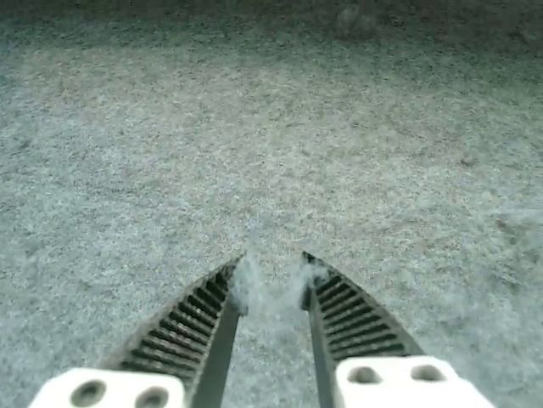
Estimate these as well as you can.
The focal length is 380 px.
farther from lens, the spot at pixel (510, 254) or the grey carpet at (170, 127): The grey carpet at (170, 127).
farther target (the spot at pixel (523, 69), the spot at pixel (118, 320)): The spot at pixel (523, 69).
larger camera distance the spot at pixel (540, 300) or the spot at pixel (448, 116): The spot at pixel (448, 116).
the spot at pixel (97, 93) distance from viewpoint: 0.29 m.
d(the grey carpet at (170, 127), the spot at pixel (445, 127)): 0.19 m.
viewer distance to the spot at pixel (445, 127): 0.27 m.
